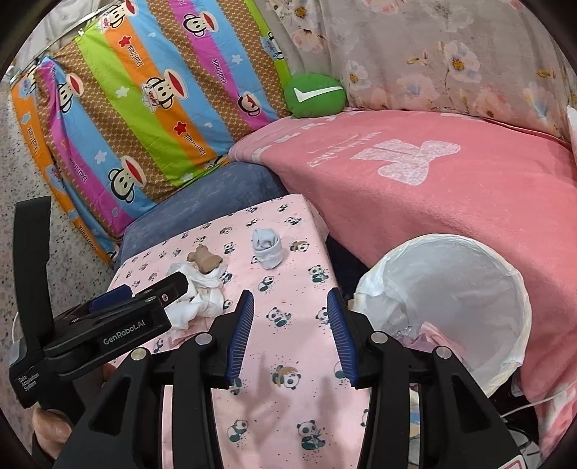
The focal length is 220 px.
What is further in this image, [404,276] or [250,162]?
[250,162]

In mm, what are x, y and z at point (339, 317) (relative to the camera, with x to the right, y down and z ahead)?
(22, 33, 95)

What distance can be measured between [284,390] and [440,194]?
37.1 centimetres

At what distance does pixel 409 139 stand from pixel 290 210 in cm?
39.7

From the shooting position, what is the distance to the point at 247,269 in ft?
1.269

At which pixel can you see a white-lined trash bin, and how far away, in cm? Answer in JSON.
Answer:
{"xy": [451, 299], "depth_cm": 31.6}

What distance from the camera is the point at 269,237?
34.4cm

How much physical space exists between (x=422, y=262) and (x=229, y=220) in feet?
1.458

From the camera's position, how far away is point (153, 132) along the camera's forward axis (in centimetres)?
77.8

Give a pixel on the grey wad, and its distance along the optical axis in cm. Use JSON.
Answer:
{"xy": [268, 247], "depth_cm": 34.8}

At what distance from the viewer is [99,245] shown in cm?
79.8

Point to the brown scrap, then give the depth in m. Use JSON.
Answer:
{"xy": [204, 261], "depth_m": 0.390}

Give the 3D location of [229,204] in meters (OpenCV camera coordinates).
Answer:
(-0.219, -0.140, 0.782)

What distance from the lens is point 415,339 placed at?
0.333 meters

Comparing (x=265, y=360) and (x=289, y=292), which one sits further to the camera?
(x=289, y=292)

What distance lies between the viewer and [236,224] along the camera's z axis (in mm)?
525

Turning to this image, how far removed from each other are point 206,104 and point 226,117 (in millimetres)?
132

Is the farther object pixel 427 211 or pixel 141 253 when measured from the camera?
pixel 141 253

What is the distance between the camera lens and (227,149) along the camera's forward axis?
1.060 m

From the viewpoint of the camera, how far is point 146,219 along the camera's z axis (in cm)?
84.0
